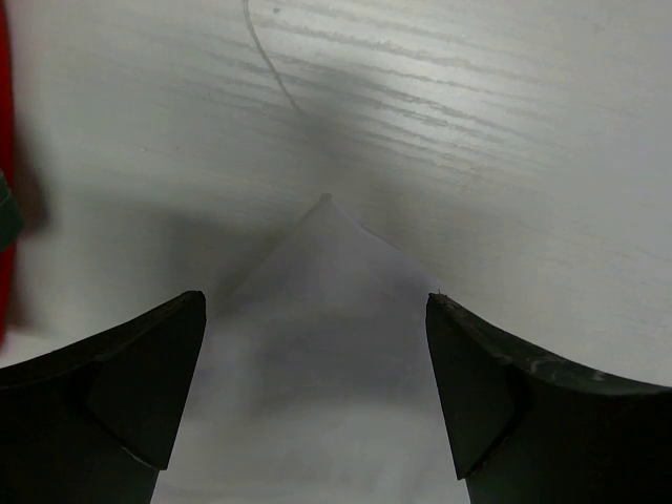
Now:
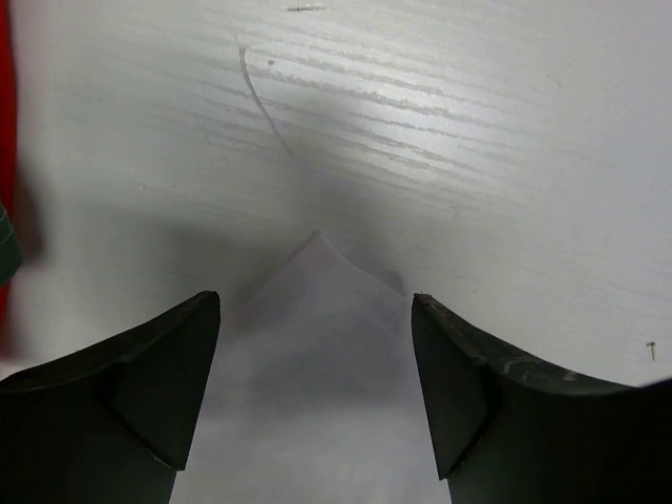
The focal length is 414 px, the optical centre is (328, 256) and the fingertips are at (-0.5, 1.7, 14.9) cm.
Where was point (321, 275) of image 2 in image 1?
[331, 242]
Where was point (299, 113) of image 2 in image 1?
[307, 67]
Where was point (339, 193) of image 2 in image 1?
[351, 154]
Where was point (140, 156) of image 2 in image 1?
[141, 118]
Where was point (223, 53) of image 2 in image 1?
[224, 3]
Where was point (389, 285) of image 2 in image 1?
[404, 252]
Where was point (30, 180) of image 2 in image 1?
[31, 150]
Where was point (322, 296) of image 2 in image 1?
[333, 266]
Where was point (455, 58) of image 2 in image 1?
[478, 1]
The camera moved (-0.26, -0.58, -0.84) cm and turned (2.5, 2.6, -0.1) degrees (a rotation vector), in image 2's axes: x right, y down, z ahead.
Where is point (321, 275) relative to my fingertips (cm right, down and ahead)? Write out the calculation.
Match in image 1: (331, 242)
Lens distortion: small
With the camera's turn undone = (331, 242) rotated by (-2.5, -2.6, 0.1) degrees = (312, 260)
Shift in y = 260 - 275 = -15 px
Pixels from centre = 260 - 256 = 4 px
Depth = (focal length × move down - pixels from centre × move ahead) / shift = (414 × (-0.58) - 4 × (-0.84)) / (-15) = (-240.12 - (-3.36)) / (-15) = -236.76 / (-15) = 15.8 cm
Right of the camera = (x - centre x) × depth / focal length = (321 - 328) × 15.8 / 414 = -0.3 cm
Down from the camera = (y - centre y) × depth / focal length = (275 - 256) × 15.8 / 414 = 0.7 cm
From the fingertips = (right, down, depth) - fingertips = (-0.3, 0.7, 15.8) - (-0.5, 1.7, 14.9) = (0.2, -1.0, 0.9) cm
If I closed now, would that point be between the fingertips? maybe
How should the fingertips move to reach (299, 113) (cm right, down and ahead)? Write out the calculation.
Match in image 1: (307, 67)
Lens distortion: small
With the camera's turn undone = (307, 67) rotated by (-2.5, -2.6, 0.1) degrees = (289, 88)
Shift in y = 88 - 113 = -25 px
Pixels from centre = 88 - 256 = -168 px
Depth = (focal length × move down - pixels from centre × move ahead) / shift = (414 × (-0.58) - (-168) × (-0.84)) / (-25) = (-240.12 - 141.12) / (-25) = -381.24 / (-25) = 15.2 cm
Right of the camera = (x - centre x) × depth / focal length = (299 - 328) × 15.2 / 414 = -1.1 cm
Down from the camera = (y - centre y) × depth / focal length = (113 - 256) × 15.2 / 414 = -5.3 cm
From the fingertips = (right, down, depth) - fingertips = (-1.1, -5.3, 15.2) - (-0.5, 1.7, 14.9) = (-0.6, -7.0, 0.3) cm
If I closed now, would that point be between the fingertips? no
